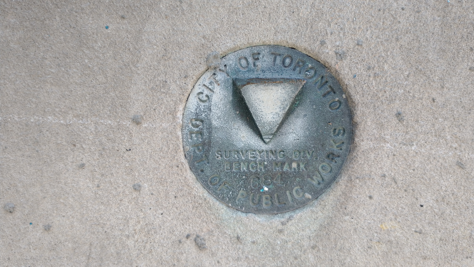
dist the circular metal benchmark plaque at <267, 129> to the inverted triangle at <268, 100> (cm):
1.5
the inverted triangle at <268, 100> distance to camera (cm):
14.1
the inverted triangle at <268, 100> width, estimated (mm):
32
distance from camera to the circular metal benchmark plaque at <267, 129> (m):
0.143
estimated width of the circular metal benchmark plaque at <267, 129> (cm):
9.1
